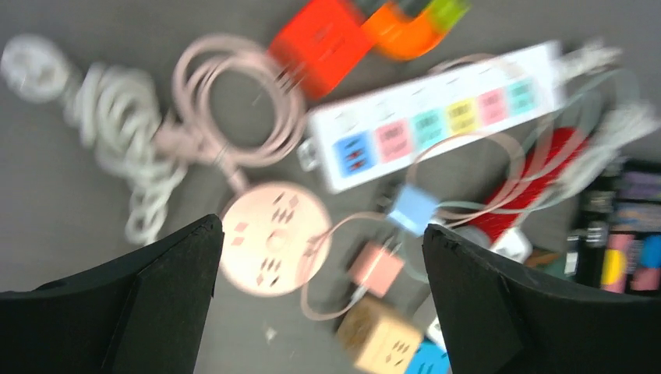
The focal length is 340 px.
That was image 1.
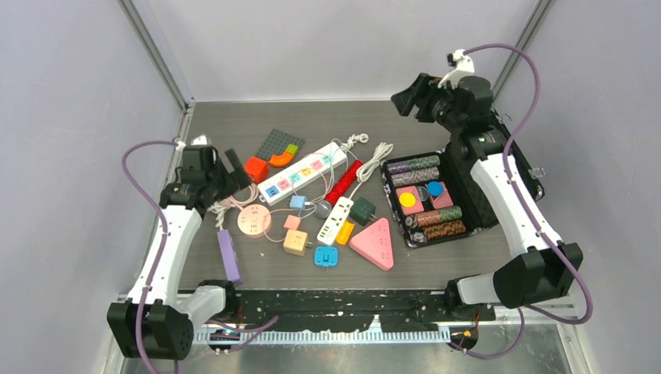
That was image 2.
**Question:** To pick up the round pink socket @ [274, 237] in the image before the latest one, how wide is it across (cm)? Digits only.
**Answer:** 7.9

